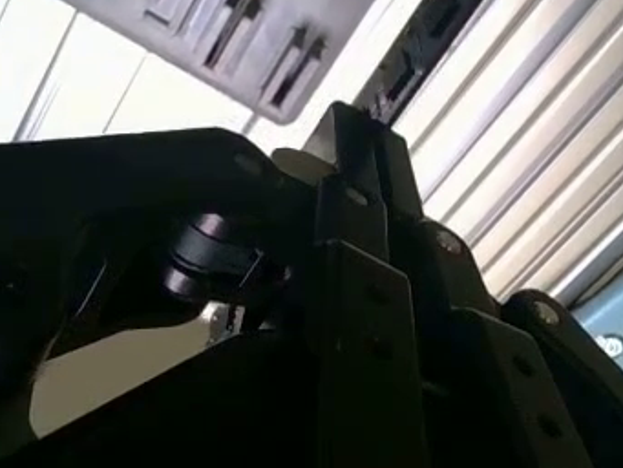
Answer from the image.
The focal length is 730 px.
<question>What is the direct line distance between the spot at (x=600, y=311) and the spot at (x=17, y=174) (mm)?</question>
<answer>around 360mm</answer>
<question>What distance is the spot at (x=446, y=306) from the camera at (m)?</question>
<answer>around 0.103m</answer>
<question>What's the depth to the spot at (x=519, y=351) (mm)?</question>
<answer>around 92mm</answer>
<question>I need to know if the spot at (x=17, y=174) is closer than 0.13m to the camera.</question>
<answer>yes</answer>
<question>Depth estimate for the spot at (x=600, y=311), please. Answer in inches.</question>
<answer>around 15.3in</answer>
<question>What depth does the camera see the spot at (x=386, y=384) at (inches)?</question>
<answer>around 3.0in</answer>
